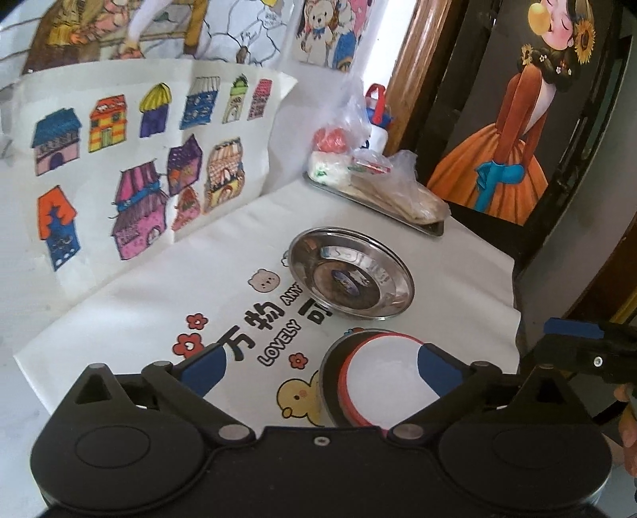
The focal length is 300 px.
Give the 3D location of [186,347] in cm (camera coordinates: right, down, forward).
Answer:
(-12.8, 7.0, 26.0)

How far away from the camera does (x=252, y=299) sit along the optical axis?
1.083ft

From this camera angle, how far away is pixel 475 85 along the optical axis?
0.716 m

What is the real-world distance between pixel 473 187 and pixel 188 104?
1.039 metres

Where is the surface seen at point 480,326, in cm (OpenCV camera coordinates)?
(24.2, 7.8, 40.1)

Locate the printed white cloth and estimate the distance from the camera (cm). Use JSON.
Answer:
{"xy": [159, 302], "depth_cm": 28.5}

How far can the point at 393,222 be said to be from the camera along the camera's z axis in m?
0.560

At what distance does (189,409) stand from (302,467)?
3.5 centimetres

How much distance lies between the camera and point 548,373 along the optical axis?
0.235ft

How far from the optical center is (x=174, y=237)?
14.11 inches

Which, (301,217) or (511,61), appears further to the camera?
(511,61)

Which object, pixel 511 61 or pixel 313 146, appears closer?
pixel 313 146

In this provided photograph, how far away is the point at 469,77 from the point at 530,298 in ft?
4.165

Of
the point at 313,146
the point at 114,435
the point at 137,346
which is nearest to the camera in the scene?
the point at 114,435

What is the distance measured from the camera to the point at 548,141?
0.853 metres

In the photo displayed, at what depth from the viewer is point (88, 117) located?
0.166 meters

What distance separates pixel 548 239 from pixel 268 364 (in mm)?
1839

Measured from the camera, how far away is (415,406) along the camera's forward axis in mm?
217

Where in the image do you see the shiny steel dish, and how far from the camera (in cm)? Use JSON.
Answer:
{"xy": [350, 274], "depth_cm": 39.8}
